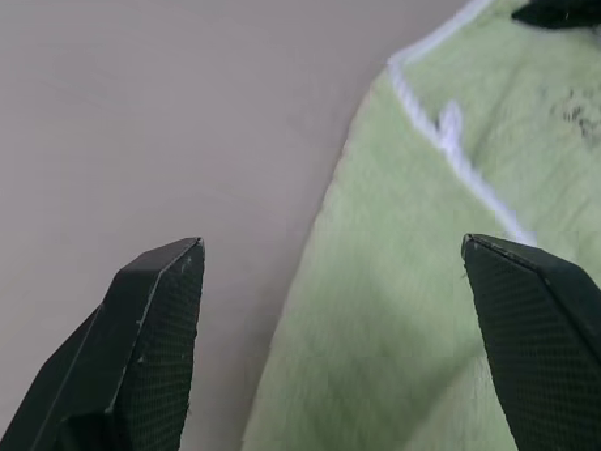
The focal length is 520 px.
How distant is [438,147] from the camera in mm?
286

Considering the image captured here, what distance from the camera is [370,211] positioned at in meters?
0.24

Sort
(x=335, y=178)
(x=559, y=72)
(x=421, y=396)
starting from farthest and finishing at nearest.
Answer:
(x=559, y=72) > (x=335, y=178) > (x=421, y=396)

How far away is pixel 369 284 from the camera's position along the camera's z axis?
0.21 m

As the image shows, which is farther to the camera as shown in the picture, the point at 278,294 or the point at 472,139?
the point at 472,139

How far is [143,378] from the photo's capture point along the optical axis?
6.7cm

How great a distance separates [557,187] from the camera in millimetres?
276

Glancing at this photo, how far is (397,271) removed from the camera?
21.4 centimetres

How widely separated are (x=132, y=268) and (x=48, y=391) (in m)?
0.02

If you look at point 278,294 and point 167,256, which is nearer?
point 167,256

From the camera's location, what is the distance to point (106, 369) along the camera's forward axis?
6.3 cm

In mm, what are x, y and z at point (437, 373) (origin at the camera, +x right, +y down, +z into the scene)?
(50, 53, 187)

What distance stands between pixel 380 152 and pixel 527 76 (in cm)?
14.8

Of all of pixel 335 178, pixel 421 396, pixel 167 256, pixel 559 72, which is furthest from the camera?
pixel 559 72

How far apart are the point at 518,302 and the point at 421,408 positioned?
0.349ft

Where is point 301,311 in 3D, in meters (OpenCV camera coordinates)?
(0.000, 0.033, 0.196)

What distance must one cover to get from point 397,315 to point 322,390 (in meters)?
0.05

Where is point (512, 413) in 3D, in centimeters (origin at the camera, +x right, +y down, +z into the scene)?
(3.5, 3.1, 8.5)

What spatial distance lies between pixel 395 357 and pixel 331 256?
4.9 centimetres

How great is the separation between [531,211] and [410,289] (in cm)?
9.5

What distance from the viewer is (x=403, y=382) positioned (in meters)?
0.18

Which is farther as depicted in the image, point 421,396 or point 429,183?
point 429,183

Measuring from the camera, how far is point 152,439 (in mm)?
69
